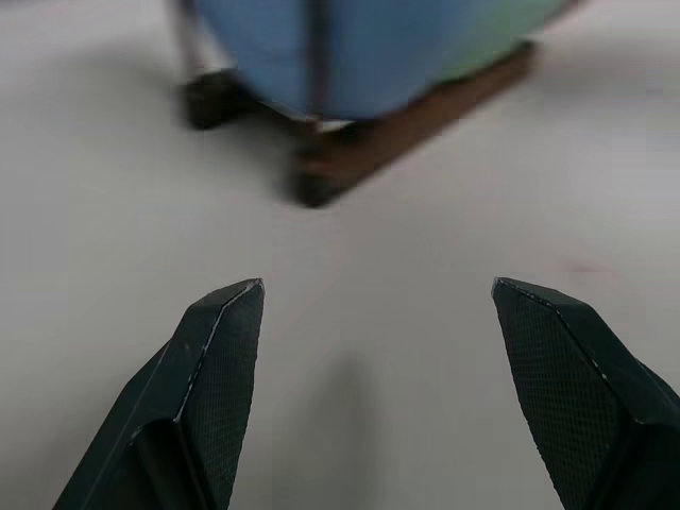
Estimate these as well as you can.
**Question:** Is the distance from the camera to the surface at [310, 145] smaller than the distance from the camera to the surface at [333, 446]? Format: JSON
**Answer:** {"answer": false}

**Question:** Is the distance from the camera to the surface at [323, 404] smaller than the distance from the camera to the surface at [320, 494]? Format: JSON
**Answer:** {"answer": false}

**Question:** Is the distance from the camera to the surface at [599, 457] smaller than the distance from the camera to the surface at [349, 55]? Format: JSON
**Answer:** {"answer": true}

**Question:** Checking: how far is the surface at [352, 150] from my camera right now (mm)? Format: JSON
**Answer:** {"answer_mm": 194}

